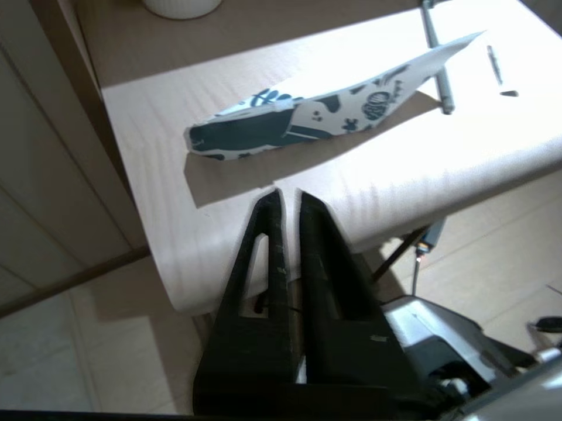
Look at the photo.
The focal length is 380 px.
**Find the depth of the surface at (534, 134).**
That's 0.353m.

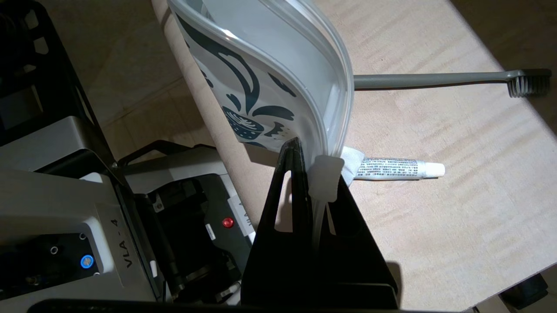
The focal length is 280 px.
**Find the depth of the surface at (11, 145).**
That's 0.369m.

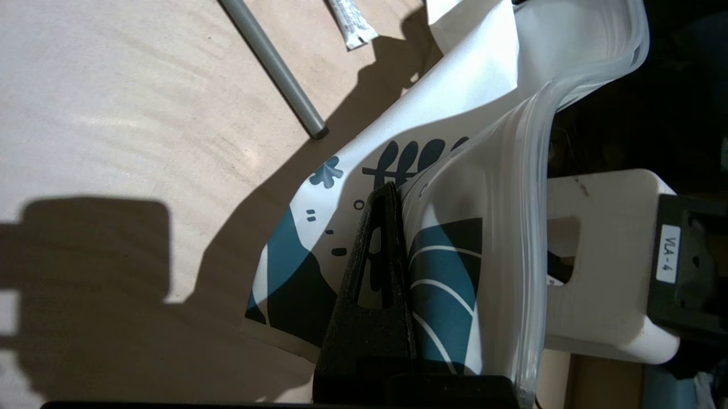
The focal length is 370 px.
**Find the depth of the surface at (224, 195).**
That's 0.182m.

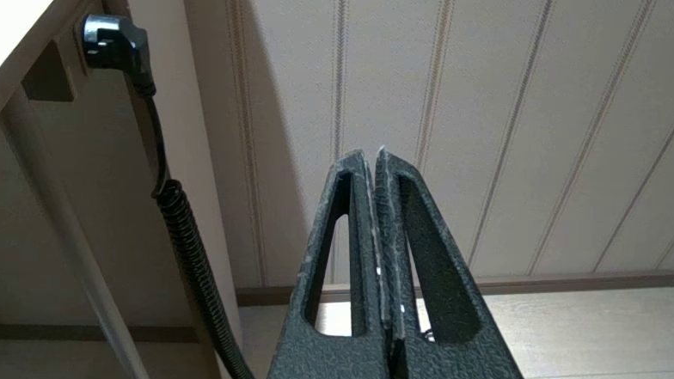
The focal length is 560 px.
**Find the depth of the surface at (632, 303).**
That's 1.080m.

